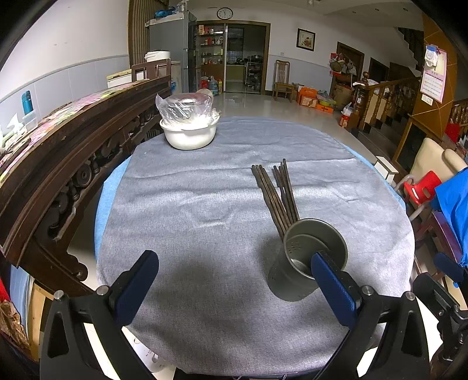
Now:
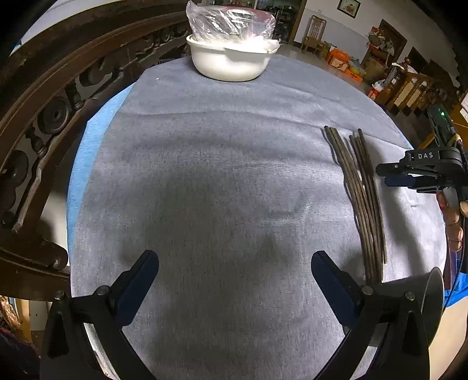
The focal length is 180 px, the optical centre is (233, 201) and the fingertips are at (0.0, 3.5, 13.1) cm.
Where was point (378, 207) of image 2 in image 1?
[293, 206]
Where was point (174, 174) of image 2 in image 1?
[157, 208]
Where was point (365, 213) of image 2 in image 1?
[280, 212]
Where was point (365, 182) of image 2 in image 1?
[283, 193]
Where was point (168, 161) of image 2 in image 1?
[154, 201]
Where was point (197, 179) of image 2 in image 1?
[169, 209]
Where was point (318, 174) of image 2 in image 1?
[242, 196]
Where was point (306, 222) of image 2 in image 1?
[230, 223]
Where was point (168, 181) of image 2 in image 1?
[154, 212]
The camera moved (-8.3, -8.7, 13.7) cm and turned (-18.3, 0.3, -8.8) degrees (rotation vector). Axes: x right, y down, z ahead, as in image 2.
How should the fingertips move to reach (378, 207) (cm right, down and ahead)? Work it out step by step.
Same point in image 1: (293, 206)
Lens distortion: too large to triangulate
Estimated depth ≈ 19.8 cm
Right of the camera ≈ 20.9 cm
Down from the camera ≈ 0.9 cm
From the fingertips = (right, down, depth) - fingertips = (20.9, 0.9, 19.8) - (0.0, 3.5, 13.1) = (20.9, -2.6, 6.7) cm
Between the fingers? no
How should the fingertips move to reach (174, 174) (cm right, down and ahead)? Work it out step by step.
Same point in image 1: (157, 208)
Lens distortion: small
With the camera's turn undone = (157, 208) rotated by (18.3, -0.3, 8.8) degrees = (156, 137)
Disparity in y = 137 - 174 = -37 px
Pixels from centre = 137 - 201 = -64 px
Depth = (focal length * move down - pixels from centre * move ahead) / disparity = (180 * (-8.7) - (-64) * 13.7) / (-37) = (-1566 - (-876.8)) / (-37) = -689.2 / (-37) = 18.6 cm
Right of the camera ≈ -6.4 cm
Down from the camera ≈ -2.9 cm
From the fingertips = (right, down, depth) - fingertips = (-6.4, -2.9, 18.6) - (0.0, 3.5, 13.1) = (-6.4, -6.4, 5.5) cm
Between the fingers? no
